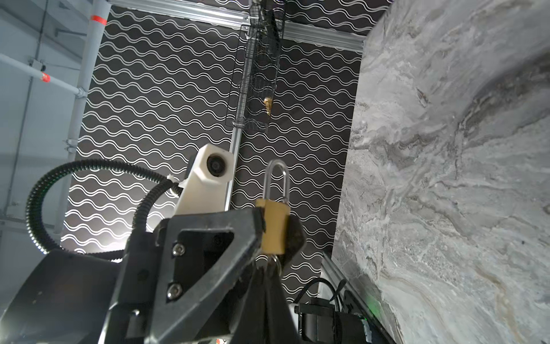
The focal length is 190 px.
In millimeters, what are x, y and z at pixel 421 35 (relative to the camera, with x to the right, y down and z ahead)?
(314, -247, 386)

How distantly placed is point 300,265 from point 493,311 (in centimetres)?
53.4

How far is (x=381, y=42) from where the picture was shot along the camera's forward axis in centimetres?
53.6

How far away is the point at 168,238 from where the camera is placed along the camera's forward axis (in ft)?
0.411

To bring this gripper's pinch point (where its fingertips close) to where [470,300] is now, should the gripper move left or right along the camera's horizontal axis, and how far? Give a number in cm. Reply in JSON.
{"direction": "right", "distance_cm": 24.9}

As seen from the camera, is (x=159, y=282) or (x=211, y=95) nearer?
(x=159, y=282)

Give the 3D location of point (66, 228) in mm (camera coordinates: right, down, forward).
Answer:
(-681, 198, 657)

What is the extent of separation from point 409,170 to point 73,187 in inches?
38.56

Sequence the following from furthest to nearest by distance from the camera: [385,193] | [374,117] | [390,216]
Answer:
1. [374,117]
2. [385,193]
3. [390,216]

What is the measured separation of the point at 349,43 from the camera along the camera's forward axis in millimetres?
705

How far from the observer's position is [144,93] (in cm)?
68.7

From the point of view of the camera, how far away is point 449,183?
0.281 m

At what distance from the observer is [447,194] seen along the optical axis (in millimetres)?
281

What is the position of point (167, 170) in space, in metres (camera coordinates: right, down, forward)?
(-0.347, 0.011, 0.683)

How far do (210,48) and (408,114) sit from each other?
65.8 cm

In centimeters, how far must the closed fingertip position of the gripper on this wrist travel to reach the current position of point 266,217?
2.7

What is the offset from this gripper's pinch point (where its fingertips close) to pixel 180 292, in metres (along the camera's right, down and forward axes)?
(-0.045, 0.013, 0.010)

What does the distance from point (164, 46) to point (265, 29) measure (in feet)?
1.235

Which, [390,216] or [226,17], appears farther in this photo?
[226,17]

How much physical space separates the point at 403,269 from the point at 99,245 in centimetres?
88.2

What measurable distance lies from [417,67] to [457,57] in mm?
86

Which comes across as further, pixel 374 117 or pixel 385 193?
pixel 374 117

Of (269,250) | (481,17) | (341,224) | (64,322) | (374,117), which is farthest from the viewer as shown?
(341,224)

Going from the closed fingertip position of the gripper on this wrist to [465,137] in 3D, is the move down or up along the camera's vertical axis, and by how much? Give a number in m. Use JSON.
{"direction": "up", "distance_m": 0.089}

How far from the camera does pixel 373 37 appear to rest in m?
0.590

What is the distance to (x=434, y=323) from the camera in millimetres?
270

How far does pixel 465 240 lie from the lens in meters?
0.249
